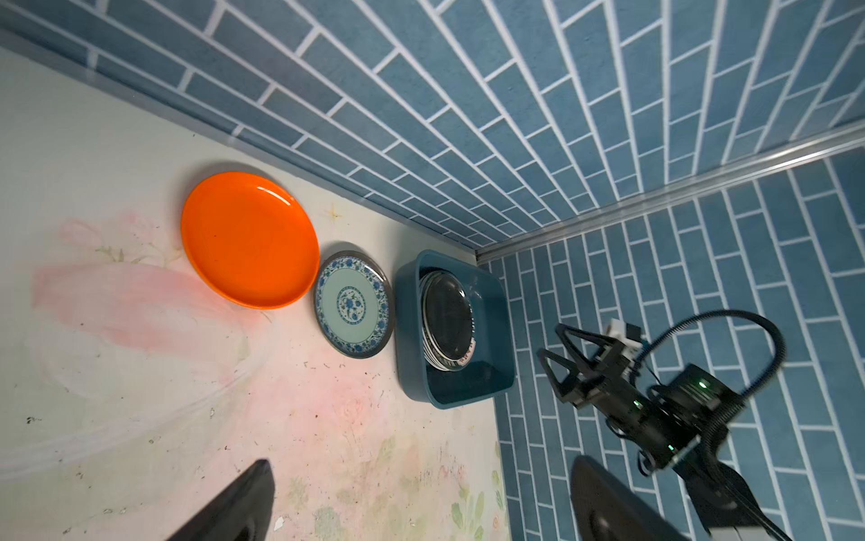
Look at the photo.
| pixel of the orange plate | 248,239 |
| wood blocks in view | NO |
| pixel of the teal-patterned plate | 352,303 |
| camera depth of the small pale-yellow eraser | not in this picture |
